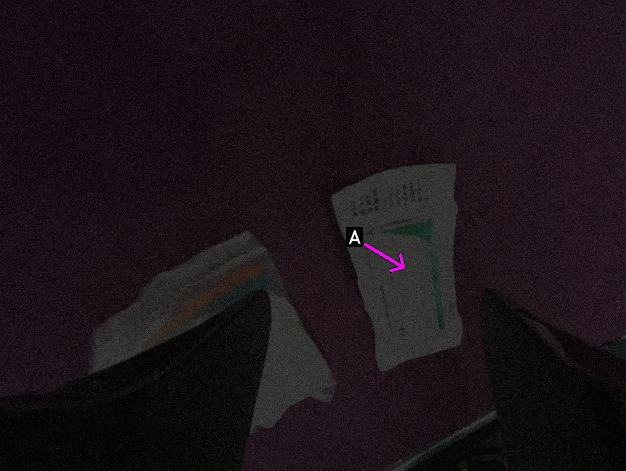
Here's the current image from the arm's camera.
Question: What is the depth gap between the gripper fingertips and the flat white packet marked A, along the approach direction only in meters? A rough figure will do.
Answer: roughly 0.05 m

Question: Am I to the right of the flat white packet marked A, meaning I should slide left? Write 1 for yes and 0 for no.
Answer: 0

